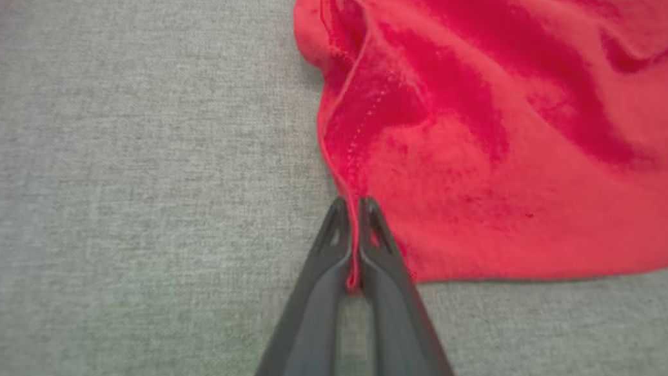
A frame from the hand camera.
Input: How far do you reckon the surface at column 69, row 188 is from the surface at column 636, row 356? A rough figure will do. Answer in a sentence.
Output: Between the surface at column 69, row 188 and the surface at column 636, row 356, the distance is 7in.
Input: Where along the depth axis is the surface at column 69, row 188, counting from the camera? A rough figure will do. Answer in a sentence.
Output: Relative to the camera, the surface at column 69, row 188 sits at a depth of 4in.
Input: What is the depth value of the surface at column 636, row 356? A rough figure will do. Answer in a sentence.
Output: The range from the camera to the surface at column 636, row 356 is 3in.
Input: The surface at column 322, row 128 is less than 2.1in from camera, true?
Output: No.
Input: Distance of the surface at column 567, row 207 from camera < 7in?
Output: Yes.
